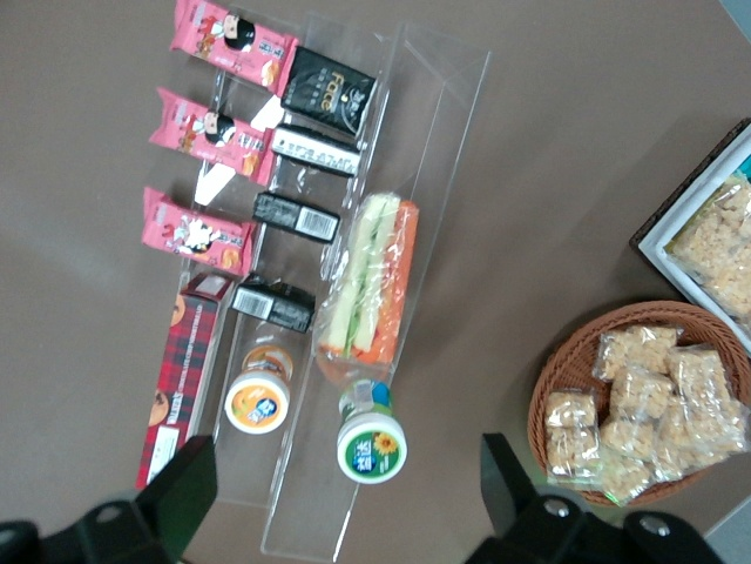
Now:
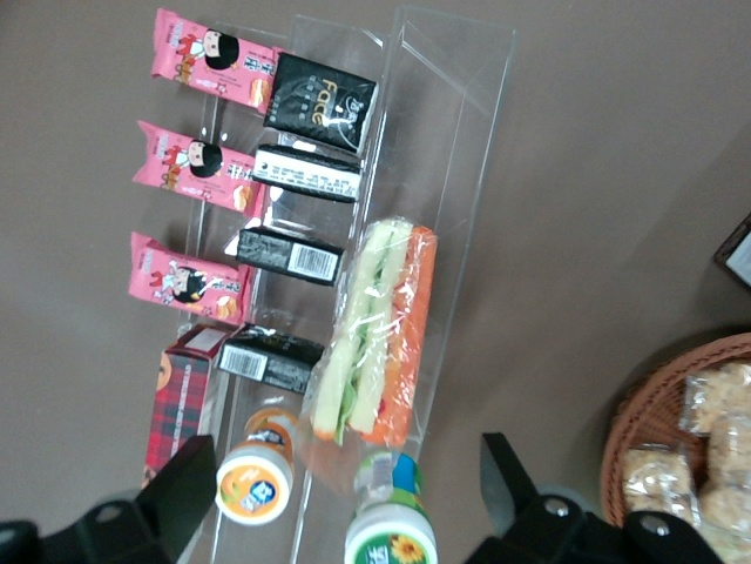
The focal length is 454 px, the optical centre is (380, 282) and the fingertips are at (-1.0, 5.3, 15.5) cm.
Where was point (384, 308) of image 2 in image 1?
[378, 262]
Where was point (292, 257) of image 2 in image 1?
[300, 219]
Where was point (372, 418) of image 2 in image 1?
[370, 342]
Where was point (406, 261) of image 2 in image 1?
[395, 228]
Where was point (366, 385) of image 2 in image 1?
[365, 318]
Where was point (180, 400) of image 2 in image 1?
[191, 335]
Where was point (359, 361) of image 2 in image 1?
[360, 300]
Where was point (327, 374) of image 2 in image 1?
[338, 307]
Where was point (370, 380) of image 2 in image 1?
[368, 315]
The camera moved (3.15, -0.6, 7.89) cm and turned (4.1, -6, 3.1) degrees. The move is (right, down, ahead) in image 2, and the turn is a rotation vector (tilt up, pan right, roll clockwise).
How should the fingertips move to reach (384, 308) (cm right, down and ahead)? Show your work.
Match in image 1: (378, 262)
Lens distortion: small
Without the rotation = (378, 262) rotated by (-4.1, 6, -3.1) degrees = (425, 293)
Disparity in x = 425 − 384 = 41 px
Pixels from centre = 425 − 380 = 45 px
Depth = (focal length × move right − pixels from centre × move ahead) / disparity = (454 × 3.15 − 45 × 7.89) / 41 = (1430.1 − 355.05) / 41 = 1075.05 / 41 = 26.2 cm
Right of the camera = (x − centre x) × depth / focal length = (384 − 380) × 26.2 / 454 = 0.2 cm
Down from the camera = (y − centre y) × depth / focal length = (308 − 282) × 26.2 / 454 = 1.5 cm
From the fingertips = (right, down, depth) − fingertips = (0.2, 1.5, 26.2) − (-1.0, 5.3, 15.5) = (1.2, -3.8, 10.7) cm
If I closed now, would that point be between the fingertips? no
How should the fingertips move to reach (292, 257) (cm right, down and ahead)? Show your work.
Match in image 1: (300, 219)
Lens distortion: small
Without the rotation = (300, 219) rotated by (-4.1, 6, -3.1) degrees = (346, 256)
Disparity in x = 346 − 292 = 54 px
Pixels from centre = 346 − 380 = -34 px
Depth = (focal length × move right − pixels from centre × move ahead) / disparity = (454 × 3.15 − (-34) × 7.89) / 54 = (1430.1 − (-268.26)) / 54 = 1698.36 / 54 = 31.5 cm
Right of the camera = (x − centre x) × depth / focal length = (292 − 380) × 31.5 / 454 = -6.1 cm
Down from the camera = (y − centre y) × depth / focal length = (257 − 282) × 31.5 / 454 = -1.7 cm
From the fingertips = (right, down, depth) − fingertips = (-6.1, -1.7, 31.5) − (-1.0, 5.3, 15.5) = (-5.1, -7.0, 16.0) cm
If I closed now, would that point be between the fingertips? no
